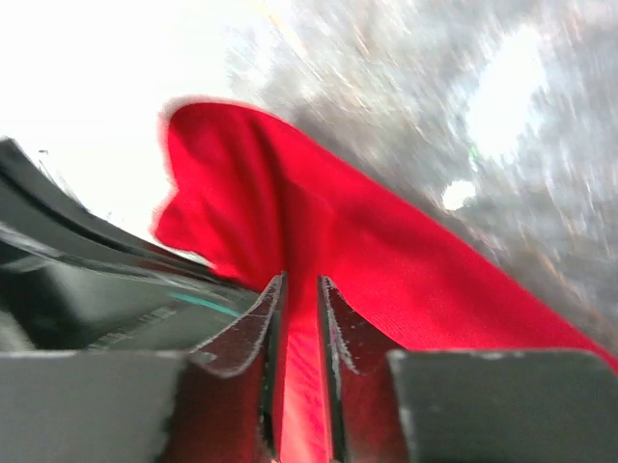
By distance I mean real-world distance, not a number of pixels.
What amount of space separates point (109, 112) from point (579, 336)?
387 millimetres

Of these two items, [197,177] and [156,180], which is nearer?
[197,177]

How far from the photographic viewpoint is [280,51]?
0.173m

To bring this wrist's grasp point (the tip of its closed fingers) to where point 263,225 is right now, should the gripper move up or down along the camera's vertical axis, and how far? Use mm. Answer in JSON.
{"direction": "up", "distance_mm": 24}

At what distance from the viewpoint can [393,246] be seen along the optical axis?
152 mm

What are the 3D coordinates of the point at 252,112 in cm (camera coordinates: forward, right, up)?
(16.9, -2.5, 5.4)

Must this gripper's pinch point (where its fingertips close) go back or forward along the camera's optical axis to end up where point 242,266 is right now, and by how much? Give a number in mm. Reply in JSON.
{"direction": "forward", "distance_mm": 19}

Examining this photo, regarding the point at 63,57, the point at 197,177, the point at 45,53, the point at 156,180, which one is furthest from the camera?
the point at 45,53

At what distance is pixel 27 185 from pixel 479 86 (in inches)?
6.10

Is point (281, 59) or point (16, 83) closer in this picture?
point (281, 59)

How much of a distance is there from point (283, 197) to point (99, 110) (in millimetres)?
294

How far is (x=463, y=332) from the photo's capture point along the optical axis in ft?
0.455

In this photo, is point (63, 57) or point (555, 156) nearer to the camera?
point (555, 156)

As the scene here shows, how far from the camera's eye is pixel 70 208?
0.470 feet

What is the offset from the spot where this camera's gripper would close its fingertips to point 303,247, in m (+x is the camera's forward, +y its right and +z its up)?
(0.031, 0.000, 0.014)

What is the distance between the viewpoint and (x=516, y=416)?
3.1 centimetres

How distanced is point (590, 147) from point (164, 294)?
14.7 centimetres

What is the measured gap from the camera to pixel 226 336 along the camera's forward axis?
0.091 metres

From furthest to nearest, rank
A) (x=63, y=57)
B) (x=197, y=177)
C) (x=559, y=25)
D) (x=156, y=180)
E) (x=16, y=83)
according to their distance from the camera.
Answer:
(x=16, y=83)
(x=63, y=57)
(x=156, y=180)
(x=197, y=177)
(x=559, y=25)

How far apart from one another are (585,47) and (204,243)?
0.148 m

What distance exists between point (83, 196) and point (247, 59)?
41.5 cm

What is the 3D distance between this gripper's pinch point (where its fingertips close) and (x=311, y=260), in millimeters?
33

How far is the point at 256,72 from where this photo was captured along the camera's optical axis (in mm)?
189

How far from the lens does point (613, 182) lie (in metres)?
0.099

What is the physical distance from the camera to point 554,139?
10.6cm

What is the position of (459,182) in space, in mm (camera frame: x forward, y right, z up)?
(129, 52, 17)

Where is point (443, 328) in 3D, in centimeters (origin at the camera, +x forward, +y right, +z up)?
(14.5, 5.2, -3.7)
